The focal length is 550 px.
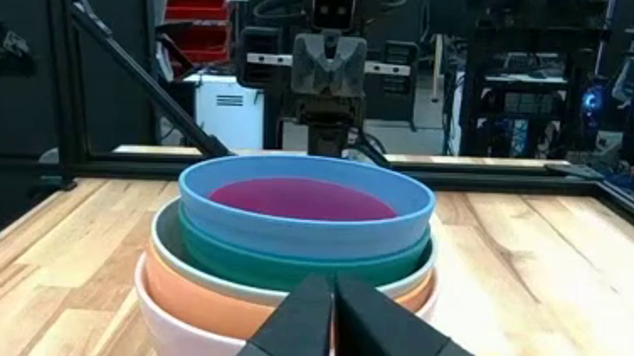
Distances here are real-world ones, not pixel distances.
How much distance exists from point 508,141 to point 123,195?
2.38m

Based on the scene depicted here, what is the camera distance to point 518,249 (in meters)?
0.59

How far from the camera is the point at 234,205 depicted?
14.27 inches

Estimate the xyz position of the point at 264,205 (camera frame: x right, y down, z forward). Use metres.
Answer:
(-0.037, 0.019, 0.374)

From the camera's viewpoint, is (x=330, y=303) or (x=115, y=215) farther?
(x=115, y=215)

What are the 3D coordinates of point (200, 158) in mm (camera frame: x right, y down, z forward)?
(-175, -29, 805)

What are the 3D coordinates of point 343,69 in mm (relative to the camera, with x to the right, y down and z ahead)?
(25, -105, 537)

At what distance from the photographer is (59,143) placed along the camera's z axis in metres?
0.74

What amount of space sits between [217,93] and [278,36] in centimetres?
162.1

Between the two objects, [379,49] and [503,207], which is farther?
[503,207]

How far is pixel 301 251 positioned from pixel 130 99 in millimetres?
1505

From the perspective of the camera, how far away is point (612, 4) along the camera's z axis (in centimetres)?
253.4

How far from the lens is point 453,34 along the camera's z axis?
267.5cm

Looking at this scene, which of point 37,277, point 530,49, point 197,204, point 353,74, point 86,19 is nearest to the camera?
point 197,204

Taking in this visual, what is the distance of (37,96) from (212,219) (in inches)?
44.33

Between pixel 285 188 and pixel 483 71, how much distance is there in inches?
94.69

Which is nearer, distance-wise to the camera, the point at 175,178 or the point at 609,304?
the point at 609,304

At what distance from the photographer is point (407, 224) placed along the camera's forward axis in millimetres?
279

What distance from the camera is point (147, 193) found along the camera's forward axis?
0.71 metres

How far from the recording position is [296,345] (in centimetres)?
7.2

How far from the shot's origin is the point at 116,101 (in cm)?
157.2

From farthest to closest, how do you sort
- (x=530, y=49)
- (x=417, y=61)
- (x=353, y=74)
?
(x=530, y=49)
(x=417, y=61)
(x=353, y=74)

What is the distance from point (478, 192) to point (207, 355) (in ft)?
1.92
